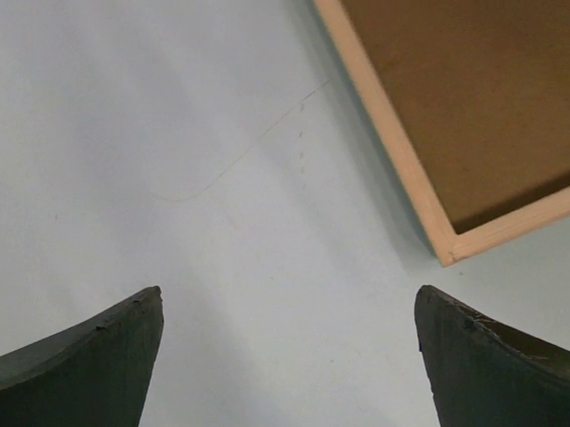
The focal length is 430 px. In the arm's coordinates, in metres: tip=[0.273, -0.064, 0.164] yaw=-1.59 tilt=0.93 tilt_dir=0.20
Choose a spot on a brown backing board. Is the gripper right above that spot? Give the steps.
Brown backing board: at (524, 80)
Where the gripper would land: (354, 273)
Offset right in the image ≈ 0.107 m
Offset up in the image ≈ 0.119 m
Image right, in the arm's axes = (cos(yaw), sin(yaw)) = (cos(-1.59), sin(-1.59)) = (-0.019, -1.000)
Image up, in the arm's axes = (-sin(yaw), cos(yaw)) = (1.000, -0.019)
Move = offset right × image right + offset up × image up = 0.107 × (-0.019, -1.000) + 0.119 × (1.000, -0.019) = (0.117, -0.109) m
Goal = tip + move = (0.273, -0.064) + (0.117, -0.109) = (0.390, -0.173) m
Length of the move = √(0.117² + (-0.109)²) = 0.160 m
Lined up (within 0.02 m)? 0.160 ≥ 0.02, so no
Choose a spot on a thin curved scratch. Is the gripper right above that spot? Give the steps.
Thin curved scratch: at (190, 197)
Where the gripper would land: (354, 273)
Offset right in the image ≈ -0.126 m
Offset up in the image ≈ 0.058 m
Image right, in the arm's axes = (cos(yaw), sin(yaw)) = (cos(-1.59), sin(-1.59)) = (-0.019, -1.000)
Image up, in the arm's axes = (-sin(yaw), cos(yaw)) = (1.000, -0.019)
Move = offset right × image right + offset up × image up = -0.126 × (-0.019, -1.000) + 0.058 × (1.000, -0.019) = (0.060, 0.125) m
Goal = tip + move = (0.273, -0.064) + (0.060, 0.125) = (0.333, 0.061) m
Length of the move = √(0.060² + 0.125²) = 0.139 m
Lined up (within 0.02 m)? 0.139 ≥ 0.02, so no
